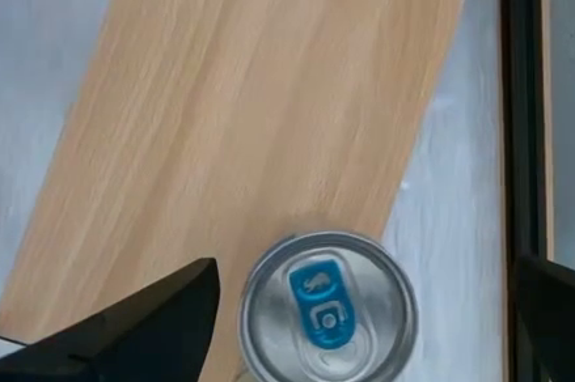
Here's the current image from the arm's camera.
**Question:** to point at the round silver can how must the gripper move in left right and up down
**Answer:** Jog 1.0 cm left and 1.5 cm down.

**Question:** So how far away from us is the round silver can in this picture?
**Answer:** Its depth is about 12.0 cm.

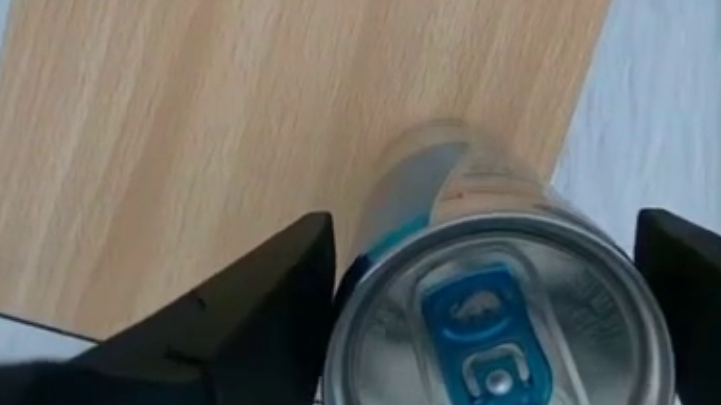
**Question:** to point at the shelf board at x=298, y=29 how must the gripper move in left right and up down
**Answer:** Jog 5.5 cm left and 1.9 cm up.

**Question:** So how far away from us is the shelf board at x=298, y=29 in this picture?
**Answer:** Its depth is about 21.3 cm.

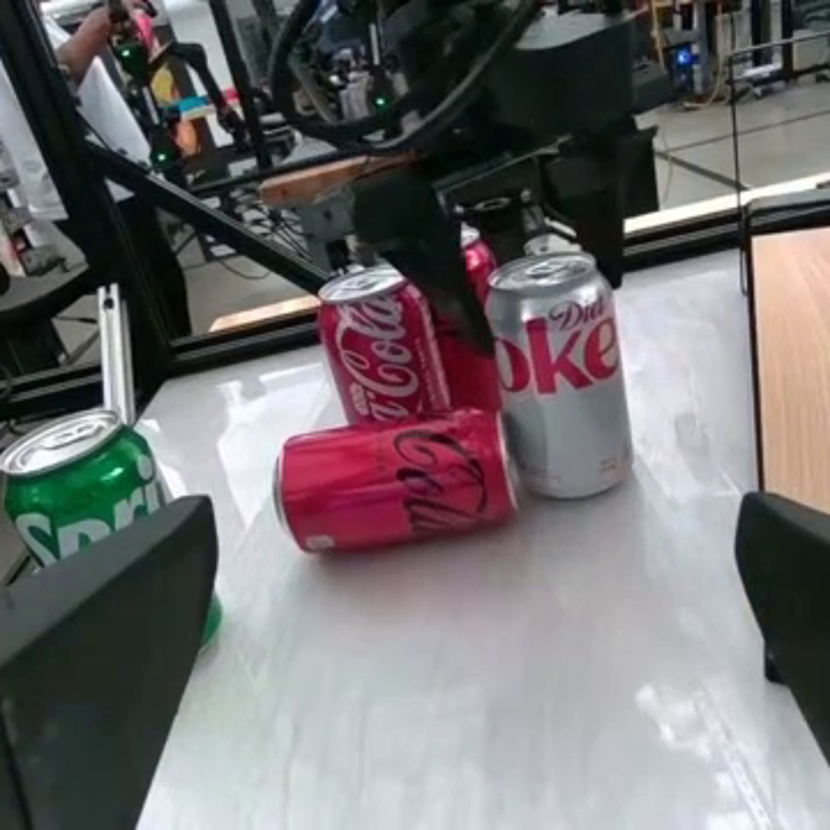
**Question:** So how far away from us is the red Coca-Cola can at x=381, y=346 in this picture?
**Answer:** Its depth is about 41.9 cm.

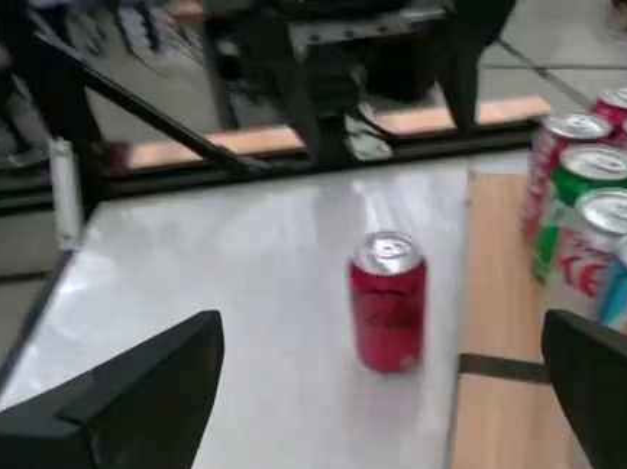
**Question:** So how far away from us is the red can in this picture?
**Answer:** Its depth is about 36.9 cm.

